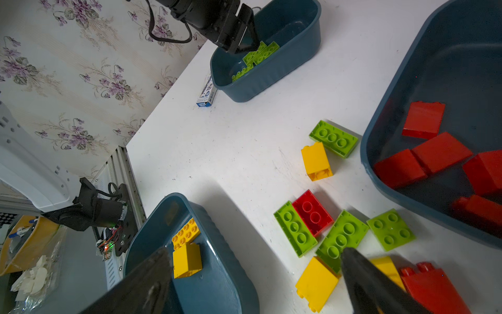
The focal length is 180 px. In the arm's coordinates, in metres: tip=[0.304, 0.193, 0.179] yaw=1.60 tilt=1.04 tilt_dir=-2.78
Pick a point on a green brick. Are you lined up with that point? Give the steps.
Green brick: at (302, 240)
Spot straight below the gripper: (313, 254)
Offset right in the picture ≈ -0.015 m
Offset up in the picture ≈ 0.015 m
Picture right, in the arm's axes = (cos(yaw), sin(yaw)) = (cos(1.60), sin(1.60)) = (-0.029, 1.000)
Picture up, in the arm's axes = (-sin(yaw), cos(yaw)) = (-1.000, -0.029)
Move = offset right · picture right + offset up · picture up = -0.015 · (-0.029, 1.000) + 0.015 · (-1.000, -0.029) = (-0.015, -0.015) m
Goal = tip + move = (0.304, 0.193) + (-0.015, -0.015) = (0.289, 0.178) m
Distance to move = √((-0.015)² + (-0.015)²) = 0.021 m
Lined up (within 0.02 m)? 0.021 ≥ 0.02, so no
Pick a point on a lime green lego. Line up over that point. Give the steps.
Lime green lego: at (338, 141)
Spot straight below the gripper: (313, 254)
Offset right in the picture ≈ 0.058 m
Offset up in the picture ≈ 0.138 m
Picture right, in the arm's axes = (cos(yaw), sin(yaw)) = (cos(1.60), sin(1.60)) = (-0.029, 1.000)
Picture up, in the arm's axes = (-sin(yaw), cos(yaw)) = (-1.000, -0.029)
Move = offset right · picture right + offset up · picture up = 0.058 · (-0.029, 1.000) + 0.138 · (-1.000, -0.029) = (-0.140, 0.054) m
Goal = tip + move = (0.304, 0.193) + (-0.140, 0.054) = (0.164, 0.247) m
Distance to move = √((-0.140)² + 0.054²) = 0.150 m
Lined up to begin with (within 0.02 m)? 0.150 ≥ 0.02, so no
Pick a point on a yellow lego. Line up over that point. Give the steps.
Yellow lego: at (318, 168)
Spot straight below the gripper: (313, 254)
Offset right in the picture ≈ 0.025 m
Offset up in the picture ≈ 0.096 m
Picture right, in the arm's axes = (cos(yaw), sin(yaw)) = (cos(1.60), sin(1.60)) = (-0.029, 1.000)
Picture up, in the arm's axes = (-sin(yaw), cos(yaw)) = (-1.000, -0.029)
Move = offset right · picture right + offset up · picture up = 0.025 · (-0.029, 1.000) + 0.096 · (-1.000, -0.029) = (-0.097, 0.022) m
Goal = tip + move = (0.304, 0.193) + (-0.097, 0.022) = (0.207, 0.215) m
Distance to move = √((-0.097)² + 0.022²) = 0.099 m
Lined up to begin with (within 0.02 m)? 0.099 ≥ 0.02, so no
